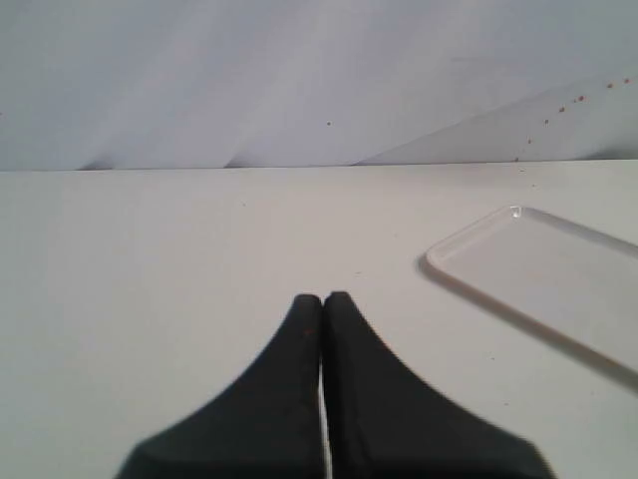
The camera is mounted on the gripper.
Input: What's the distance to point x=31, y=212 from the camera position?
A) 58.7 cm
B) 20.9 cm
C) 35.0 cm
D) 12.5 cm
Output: A
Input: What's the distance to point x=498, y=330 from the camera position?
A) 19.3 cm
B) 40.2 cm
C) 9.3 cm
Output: B
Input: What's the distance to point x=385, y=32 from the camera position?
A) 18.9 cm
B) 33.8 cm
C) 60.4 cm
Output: C
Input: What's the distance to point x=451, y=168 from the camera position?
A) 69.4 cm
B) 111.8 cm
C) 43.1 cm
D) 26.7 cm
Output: A
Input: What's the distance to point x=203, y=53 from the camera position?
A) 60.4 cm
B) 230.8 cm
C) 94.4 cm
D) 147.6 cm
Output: A
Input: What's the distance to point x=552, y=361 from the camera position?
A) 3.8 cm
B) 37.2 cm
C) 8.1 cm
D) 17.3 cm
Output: B
